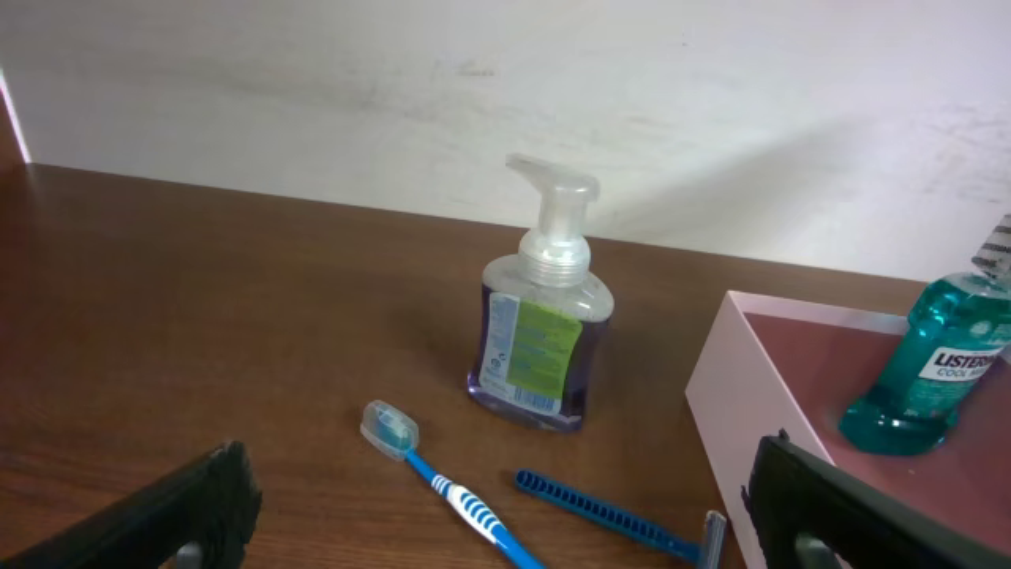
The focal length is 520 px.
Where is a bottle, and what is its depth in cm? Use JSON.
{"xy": [545, 299], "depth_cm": 29.2}
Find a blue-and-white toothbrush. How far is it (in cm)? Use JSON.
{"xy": [387, 425], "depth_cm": 30.1}
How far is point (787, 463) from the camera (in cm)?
8.3
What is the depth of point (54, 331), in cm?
35.9
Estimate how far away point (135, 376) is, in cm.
33.2
